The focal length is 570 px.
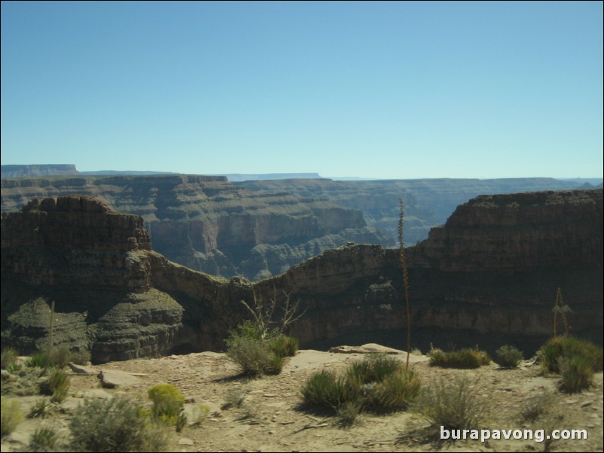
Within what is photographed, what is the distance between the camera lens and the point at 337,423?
11070 millimetres

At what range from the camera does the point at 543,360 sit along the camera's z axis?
41.7 feet

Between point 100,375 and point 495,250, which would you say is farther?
point 495,250

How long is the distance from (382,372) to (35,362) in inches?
336

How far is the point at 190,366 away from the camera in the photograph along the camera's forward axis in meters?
17.7

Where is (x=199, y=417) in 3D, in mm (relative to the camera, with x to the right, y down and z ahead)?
(-2068, 3840, 11406)

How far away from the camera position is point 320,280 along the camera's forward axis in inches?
2013

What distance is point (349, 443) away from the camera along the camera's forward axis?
10.0m

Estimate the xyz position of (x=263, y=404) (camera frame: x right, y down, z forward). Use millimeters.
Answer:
(-851, 3987, 12695)

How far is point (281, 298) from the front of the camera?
5000cm

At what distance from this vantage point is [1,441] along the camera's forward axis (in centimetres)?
969

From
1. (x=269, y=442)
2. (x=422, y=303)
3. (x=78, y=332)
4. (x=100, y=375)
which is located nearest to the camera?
(x=269, y=442)

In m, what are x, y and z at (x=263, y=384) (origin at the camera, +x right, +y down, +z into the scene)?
(-0.97, 4.04, 14.44)

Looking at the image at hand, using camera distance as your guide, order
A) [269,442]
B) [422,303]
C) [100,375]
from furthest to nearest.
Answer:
[422,303]
[100,375]
[269,442]

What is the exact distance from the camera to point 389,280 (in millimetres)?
51562

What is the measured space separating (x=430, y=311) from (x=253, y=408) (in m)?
38.8

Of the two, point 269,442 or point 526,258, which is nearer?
point 269,442

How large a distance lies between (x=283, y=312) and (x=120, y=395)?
111 ft

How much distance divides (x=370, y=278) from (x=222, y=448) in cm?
4290

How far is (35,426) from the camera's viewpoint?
414 inches

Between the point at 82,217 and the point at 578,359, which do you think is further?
the point at 82,217

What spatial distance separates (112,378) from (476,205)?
1769 inches

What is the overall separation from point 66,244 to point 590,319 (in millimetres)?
42463
